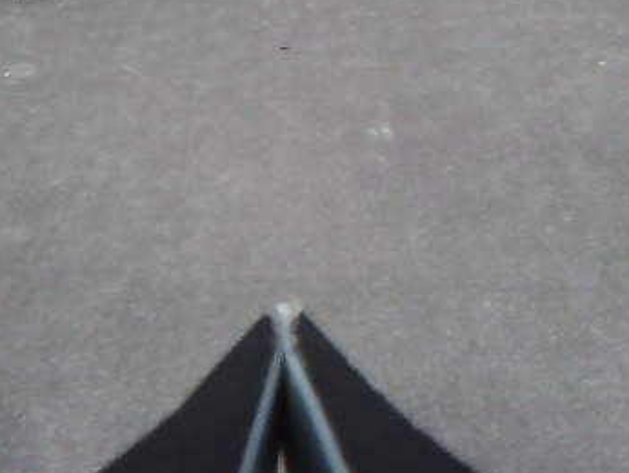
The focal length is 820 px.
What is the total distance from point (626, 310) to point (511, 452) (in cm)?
8.6

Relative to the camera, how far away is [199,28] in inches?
19.70

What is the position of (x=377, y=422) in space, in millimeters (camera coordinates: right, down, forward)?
(7, 21, 95)

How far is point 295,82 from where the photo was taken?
44.7 cm

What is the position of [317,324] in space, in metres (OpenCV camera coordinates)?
(0.001, 0.032, 0.300)

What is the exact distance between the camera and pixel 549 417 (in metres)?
0.273

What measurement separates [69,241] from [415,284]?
0.458 feet

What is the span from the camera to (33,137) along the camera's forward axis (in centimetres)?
39.1

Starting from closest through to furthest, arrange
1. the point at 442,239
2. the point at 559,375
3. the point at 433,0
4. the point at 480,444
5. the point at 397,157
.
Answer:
the point at 480,444, the point at 559,375, the point at 442,239, the point at 397,157, the point at 433,0

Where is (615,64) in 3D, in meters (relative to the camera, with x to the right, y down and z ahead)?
(0.177, -0.101, 0.483)

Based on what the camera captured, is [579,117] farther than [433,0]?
No

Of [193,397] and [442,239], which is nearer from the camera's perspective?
[193,397]

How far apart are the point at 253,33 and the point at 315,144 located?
135 millimetres

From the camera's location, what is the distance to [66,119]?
1.330 feet

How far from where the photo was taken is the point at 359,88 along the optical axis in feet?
1.466

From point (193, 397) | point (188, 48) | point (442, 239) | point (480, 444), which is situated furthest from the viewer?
point (188, 48)

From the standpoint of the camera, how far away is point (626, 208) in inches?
14.46

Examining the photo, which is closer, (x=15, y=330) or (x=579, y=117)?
(x=15, y=330)

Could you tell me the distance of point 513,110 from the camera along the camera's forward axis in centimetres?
43.3

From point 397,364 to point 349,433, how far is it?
0.198m

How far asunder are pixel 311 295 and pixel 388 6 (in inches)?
11.48

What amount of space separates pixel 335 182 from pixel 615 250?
121 mm

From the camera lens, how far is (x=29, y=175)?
36.6cm
